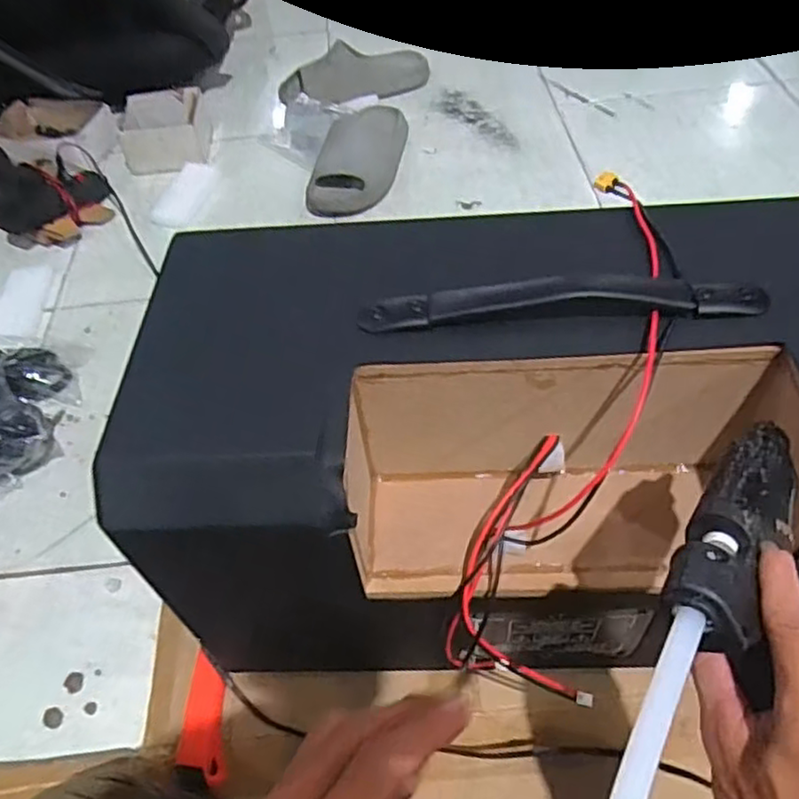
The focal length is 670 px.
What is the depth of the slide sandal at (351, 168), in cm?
109.4
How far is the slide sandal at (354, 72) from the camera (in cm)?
126.0
